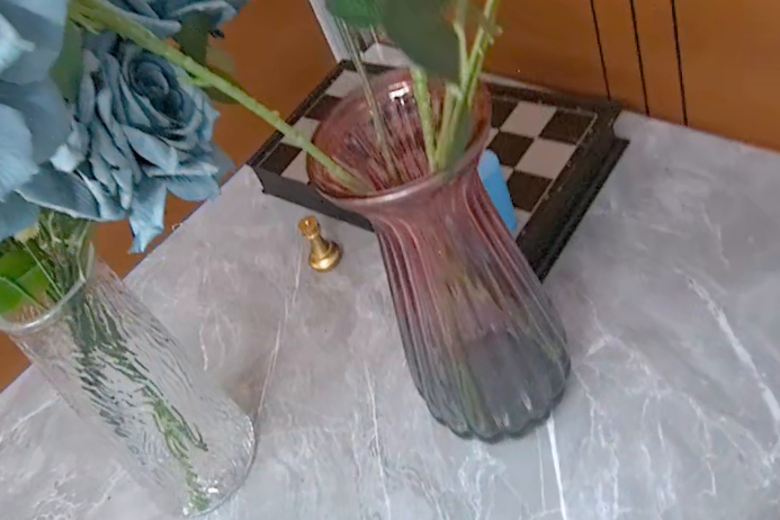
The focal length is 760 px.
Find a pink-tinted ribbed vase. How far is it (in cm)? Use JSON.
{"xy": [469, 304], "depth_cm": 42.0}
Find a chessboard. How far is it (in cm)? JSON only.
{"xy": [553, 135], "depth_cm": 61.2}
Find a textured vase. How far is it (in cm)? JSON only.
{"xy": [117, 365], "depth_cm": 45.4}
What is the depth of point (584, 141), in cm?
59.3
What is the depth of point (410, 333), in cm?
45.0
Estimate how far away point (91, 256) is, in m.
0.434
